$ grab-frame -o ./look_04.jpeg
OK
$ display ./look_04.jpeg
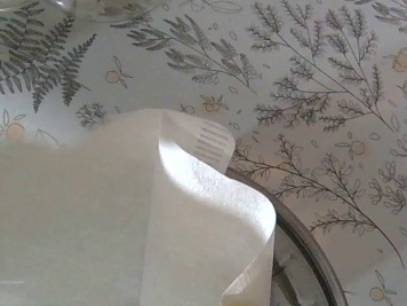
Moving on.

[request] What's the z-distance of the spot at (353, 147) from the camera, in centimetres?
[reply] approximately 27.9 cm
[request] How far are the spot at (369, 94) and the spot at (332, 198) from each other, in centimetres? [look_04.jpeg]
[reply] approximately 7.3 cm
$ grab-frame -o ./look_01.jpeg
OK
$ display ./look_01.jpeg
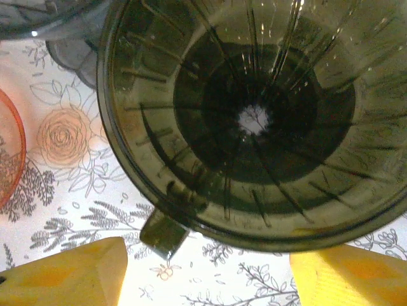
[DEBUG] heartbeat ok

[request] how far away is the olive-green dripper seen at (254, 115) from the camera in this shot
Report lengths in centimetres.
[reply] approximately 15.1 cm
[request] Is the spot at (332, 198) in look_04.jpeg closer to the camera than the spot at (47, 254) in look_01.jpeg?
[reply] no
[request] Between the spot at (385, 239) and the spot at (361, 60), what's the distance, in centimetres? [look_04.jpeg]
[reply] approximately 11.7 cm
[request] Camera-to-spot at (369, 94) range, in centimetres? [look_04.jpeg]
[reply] approximately 28.7 cm
